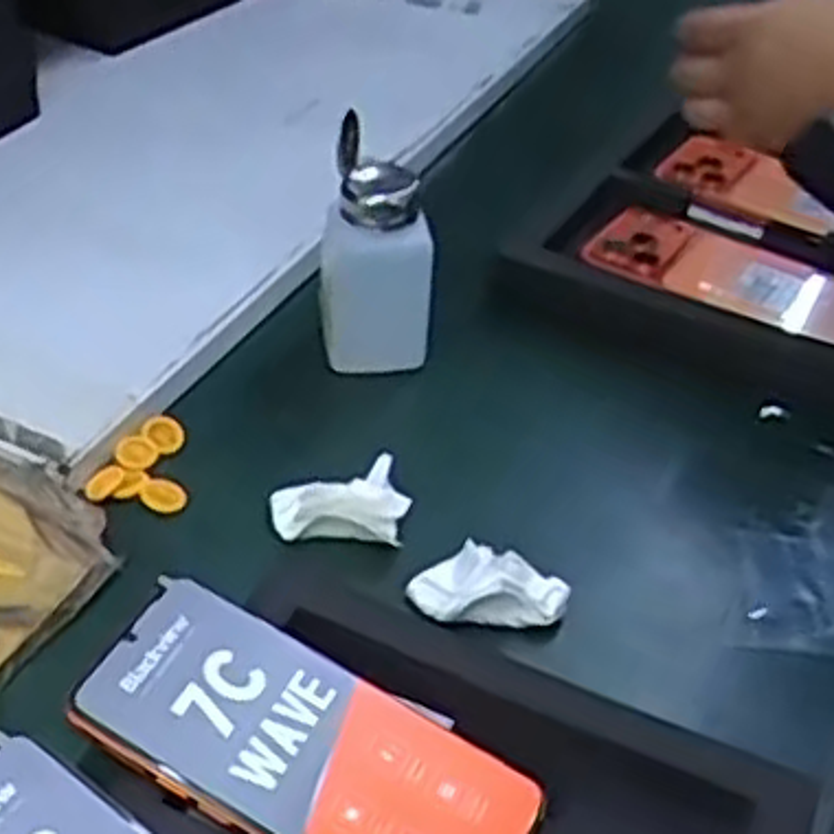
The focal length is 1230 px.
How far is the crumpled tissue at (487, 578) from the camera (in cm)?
50.6
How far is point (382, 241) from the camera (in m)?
0.58
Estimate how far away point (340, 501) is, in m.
0.53
